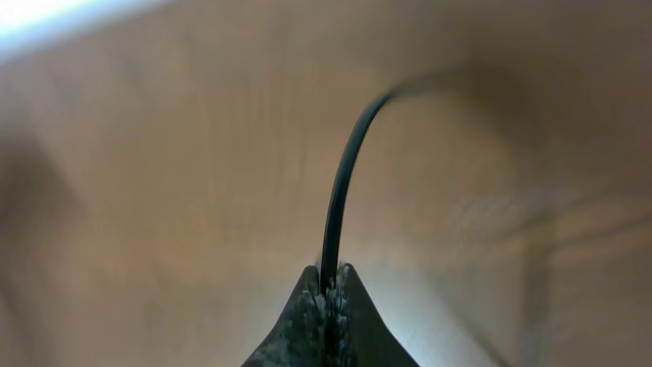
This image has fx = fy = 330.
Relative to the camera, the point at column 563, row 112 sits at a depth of 26.2 cm.
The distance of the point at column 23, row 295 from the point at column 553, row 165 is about 62.2 cm.
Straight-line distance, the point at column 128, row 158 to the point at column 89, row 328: 20.7 cm.
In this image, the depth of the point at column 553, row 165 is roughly 26.0 cm.
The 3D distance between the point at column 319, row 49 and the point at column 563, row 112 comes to 22.6 cm.
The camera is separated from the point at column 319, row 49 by 33.9 cm.
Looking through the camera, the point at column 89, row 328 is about 38.8 cm away.
